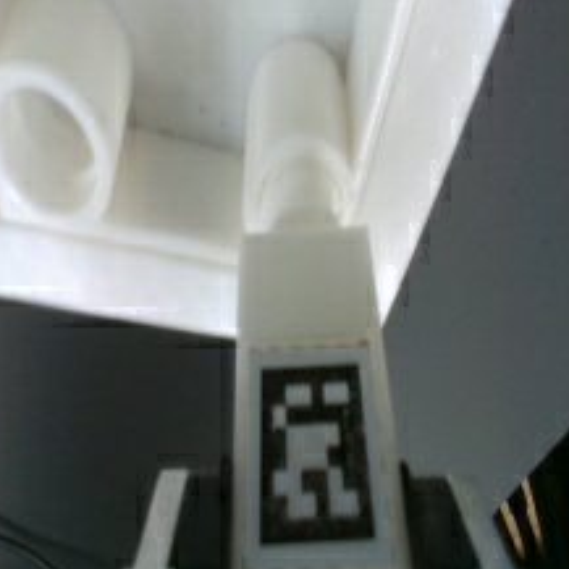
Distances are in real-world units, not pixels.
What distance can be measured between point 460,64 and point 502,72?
0.046m

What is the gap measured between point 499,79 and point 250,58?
0.081 m

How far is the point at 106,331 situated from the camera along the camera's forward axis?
7.53 inches

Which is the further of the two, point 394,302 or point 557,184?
point 394,302

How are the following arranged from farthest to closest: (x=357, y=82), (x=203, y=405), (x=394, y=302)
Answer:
(x=203, y=405) > (x=394, y=302) > (x=357, y=82)

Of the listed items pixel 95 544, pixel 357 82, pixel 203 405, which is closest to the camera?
pixel 357 82

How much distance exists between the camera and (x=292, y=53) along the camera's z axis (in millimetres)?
121

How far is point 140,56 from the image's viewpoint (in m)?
0.127

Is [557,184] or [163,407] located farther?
[163,407]

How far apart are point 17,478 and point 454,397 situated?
0.853 feet

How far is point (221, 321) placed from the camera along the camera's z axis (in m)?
0.140

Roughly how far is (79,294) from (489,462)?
0.790 ft

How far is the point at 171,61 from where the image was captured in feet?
0.419

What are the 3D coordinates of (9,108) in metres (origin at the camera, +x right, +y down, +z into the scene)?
(-0.073, -0.026, 0.111)

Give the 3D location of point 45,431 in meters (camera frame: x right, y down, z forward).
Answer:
(-0.132, 0.046, 0.231)

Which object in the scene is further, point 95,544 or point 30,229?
point 95,544

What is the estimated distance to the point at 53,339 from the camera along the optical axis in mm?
193

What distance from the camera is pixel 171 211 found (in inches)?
5.07

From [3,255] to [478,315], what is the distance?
0.187 m

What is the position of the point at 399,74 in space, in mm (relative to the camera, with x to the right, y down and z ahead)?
(28, -29, 100)

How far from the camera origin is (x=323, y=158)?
0.357ft

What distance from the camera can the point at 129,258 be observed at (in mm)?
127

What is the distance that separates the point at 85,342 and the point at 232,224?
0.102 meters
